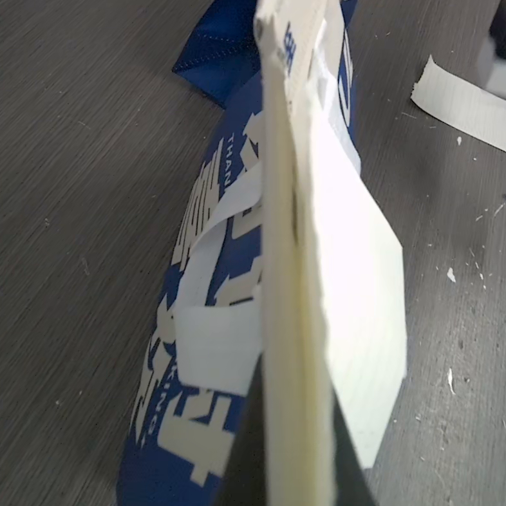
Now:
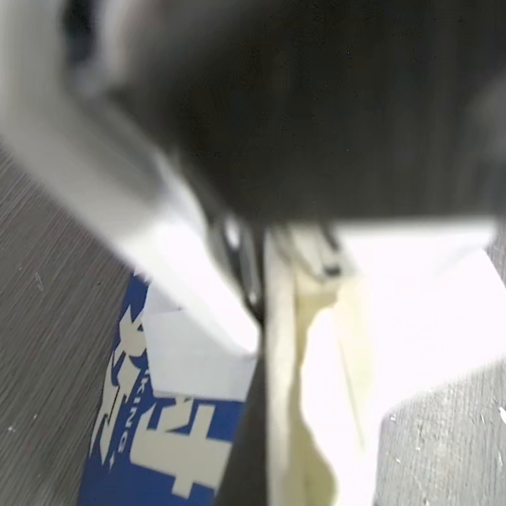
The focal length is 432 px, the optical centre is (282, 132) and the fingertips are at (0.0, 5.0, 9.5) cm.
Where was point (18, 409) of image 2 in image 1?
[65, 385]
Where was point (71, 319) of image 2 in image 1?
[114, 303]
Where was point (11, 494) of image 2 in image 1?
[57, 465]
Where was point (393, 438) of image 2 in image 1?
[417, 437]
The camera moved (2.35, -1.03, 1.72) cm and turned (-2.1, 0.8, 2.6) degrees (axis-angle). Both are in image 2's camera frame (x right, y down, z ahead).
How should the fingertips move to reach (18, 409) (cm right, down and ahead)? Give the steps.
In image 1: (65, 385)
Lens distortion: small
With the camera's turn undone = (65, 385) rotated by (2.1, -0.8, -2.6) degrees = (73, 375)
Disparity in x = 73 - 18 = 55 px
Pixels from centre = 73 - 282 = -209 px
Depth = (focal length · move right - pixels from centre · move ahead) / disparity = (432 · 2.35 - (-209) · 1.72) / 55 = (1015.2 - (-359.48)) / 55 = 1374.68 / 55 = 25.0 cm
Right of the camera ≈ -15.3 cm
Down from the camera ≈ 15.1 cm
From the fingertips = (right, down, depth) - fingertips = (-15.3, 15.1, 25.0) - (0.0, 5.0, 9.5) = (-15.3, 10.1, 15.5) cm
Between the fingers? no
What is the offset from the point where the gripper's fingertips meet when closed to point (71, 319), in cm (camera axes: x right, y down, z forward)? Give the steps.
In image 1: (114, 303)
Lens distortion: small
With the camera's turn undone = (114, 303) rotated by (2.1, -0.8, -2.6) degrees = (117, 293)
Disparity in x = 117 - 71 = 46 px
Pixels from centre = 117 - 282 = -165 px
Depth = (focal length · move right - pixels from centre · move ahead) / disparity = (432 · 2.35 - (-165) · 1.72) / 46 = (1015.2 - (-283.8)) / 46 = 1299 / 46 = 28.2 cm
Right of the camera ≈ -13.9 cm
Down from the camera ≈ 11.5 cm
From the fingertips = (right, down, depth) - fingertips = (-13.9, 11.5, 28.2) - (0.0, 5.0, 9.5) = (-13.9, 6.5, 18.7) cm
Between the fingers? no
